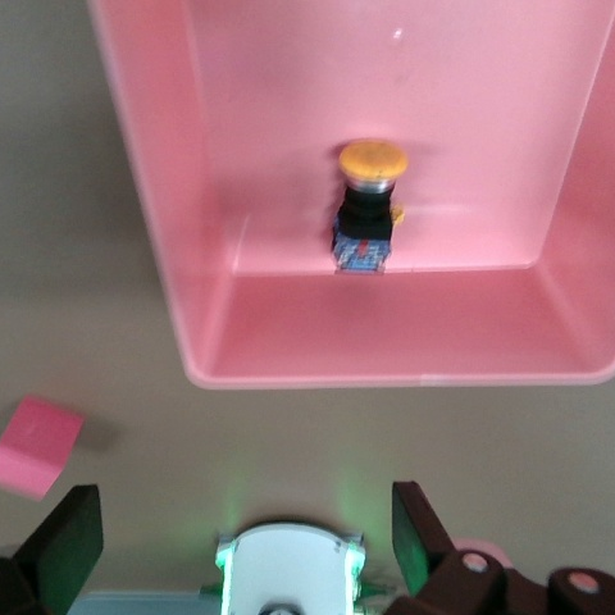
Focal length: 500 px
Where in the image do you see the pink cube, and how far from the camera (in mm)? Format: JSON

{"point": [32, 443], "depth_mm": 450}

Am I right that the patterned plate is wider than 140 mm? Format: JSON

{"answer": null}

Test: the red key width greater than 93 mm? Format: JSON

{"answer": null}

